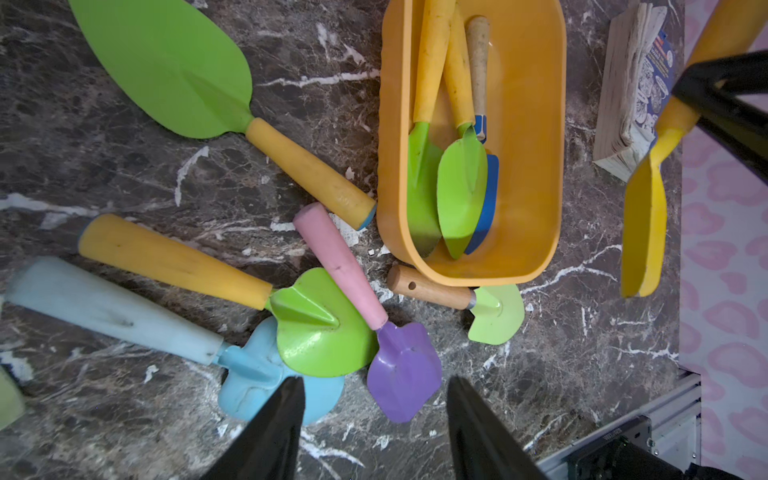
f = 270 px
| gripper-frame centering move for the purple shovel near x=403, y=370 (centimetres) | 2.3 to the right, 10.4 down |
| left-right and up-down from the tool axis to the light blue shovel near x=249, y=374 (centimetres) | 8.6 to the left, 7.2 down |
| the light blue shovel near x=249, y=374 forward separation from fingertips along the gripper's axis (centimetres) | 6.3 |
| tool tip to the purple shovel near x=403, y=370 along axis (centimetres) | 9.1 |
